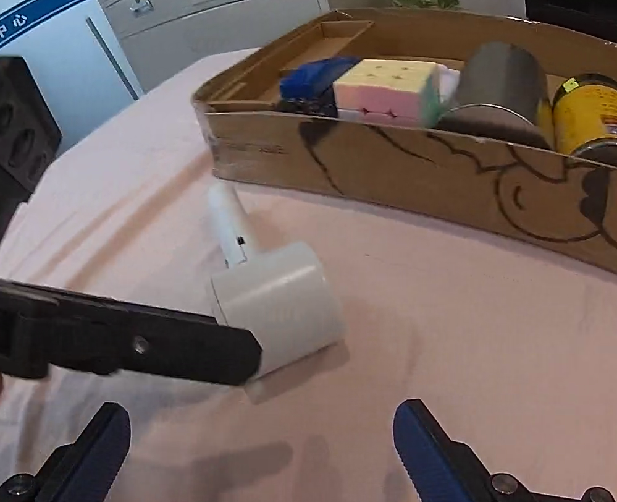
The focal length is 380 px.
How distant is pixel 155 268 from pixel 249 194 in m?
0.098

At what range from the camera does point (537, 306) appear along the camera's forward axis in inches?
7.43

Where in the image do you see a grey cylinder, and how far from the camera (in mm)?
(499, 87), 207 mm

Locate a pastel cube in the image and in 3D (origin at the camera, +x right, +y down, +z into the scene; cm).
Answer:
(383, 89), at (4.9, -10.1, 22.0)

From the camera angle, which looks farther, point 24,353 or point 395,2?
point 395,2

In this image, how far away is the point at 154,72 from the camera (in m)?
1.118

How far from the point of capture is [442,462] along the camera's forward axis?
77mm

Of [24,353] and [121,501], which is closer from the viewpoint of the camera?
[24,353]

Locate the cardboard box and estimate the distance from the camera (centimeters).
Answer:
(475, 179), 21.1 centimeters

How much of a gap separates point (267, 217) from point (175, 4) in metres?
1.000

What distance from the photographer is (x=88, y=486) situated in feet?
0.215

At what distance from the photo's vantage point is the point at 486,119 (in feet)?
0.656

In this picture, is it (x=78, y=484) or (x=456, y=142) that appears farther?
(x=456, y=142)

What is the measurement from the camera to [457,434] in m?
0.149

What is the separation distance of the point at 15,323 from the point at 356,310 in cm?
16.8

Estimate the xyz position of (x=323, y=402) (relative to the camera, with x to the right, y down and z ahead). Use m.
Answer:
(0.008, 0.073, 0.174)

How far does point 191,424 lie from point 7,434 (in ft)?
0.512

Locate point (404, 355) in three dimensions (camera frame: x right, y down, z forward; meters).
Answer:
(0.050, 0.052, 0.184)

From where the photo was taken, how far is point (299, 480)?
0.147m

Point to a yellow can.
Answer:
[598, 117]

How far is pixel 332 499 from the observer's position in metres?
0.139
